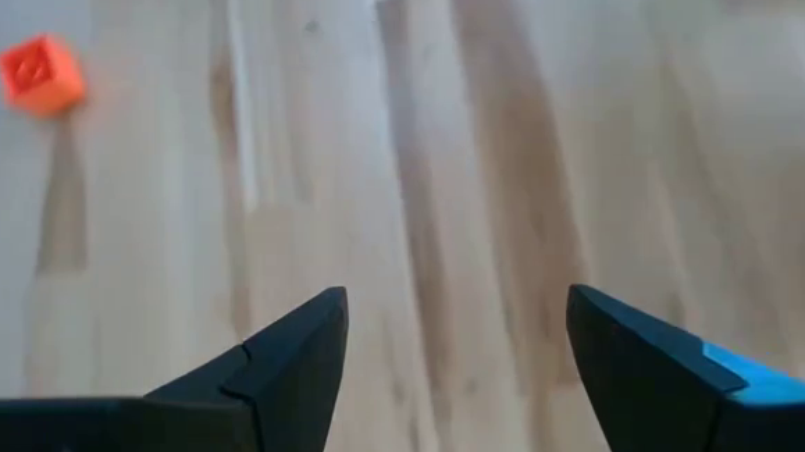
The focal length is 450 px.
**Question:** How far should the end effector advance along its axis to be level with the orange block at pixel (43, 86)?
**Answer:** Around 0.163 m

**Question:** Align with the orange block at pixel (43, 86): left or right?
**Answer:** Left

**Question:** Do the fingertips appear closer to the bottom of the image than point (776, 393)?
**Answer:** No

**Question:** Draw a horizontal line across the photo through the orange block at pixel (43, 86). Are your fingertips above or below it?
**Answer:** Below

